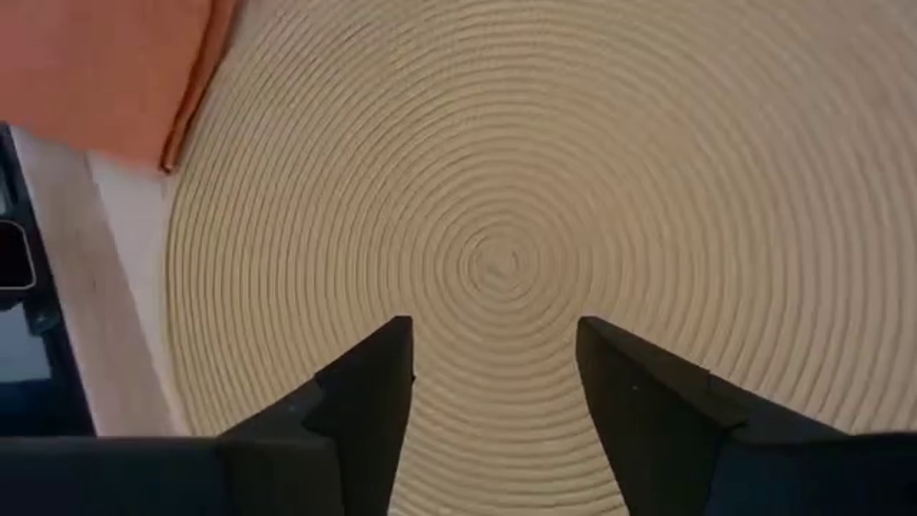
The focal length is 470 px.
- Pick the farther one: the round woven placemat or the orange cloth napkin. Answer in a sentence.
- Comparing the orange cloth napkin and the round woven placemat, the more distant object is the orange cloth napkin.
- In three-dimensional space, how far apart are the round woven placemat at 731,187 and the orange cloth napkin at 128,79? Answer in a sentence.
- The orange cloth napkin at 128,79 lies at a distance from the round woven placemat at 731,187 of about 0.302 m.
